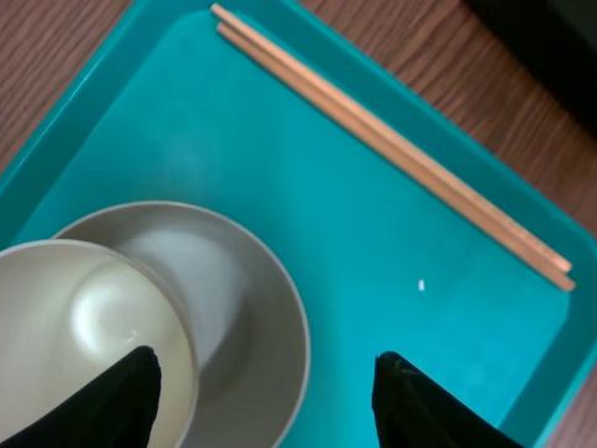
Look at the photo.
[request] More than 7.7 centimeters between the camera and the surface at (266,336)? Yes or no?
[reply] yes
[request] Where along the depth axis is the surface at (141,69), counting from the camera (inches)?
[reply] 7.8 inches
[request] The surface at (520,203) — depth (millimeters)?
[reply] 226 millimeters
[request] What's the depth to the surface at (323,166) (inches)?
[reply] 8.5 inches
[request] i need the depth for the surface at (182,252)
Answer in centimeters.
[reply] 18.5 centimeters
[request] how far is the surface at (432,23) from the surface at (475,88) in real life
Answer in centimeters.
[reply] 4.4 centimeters
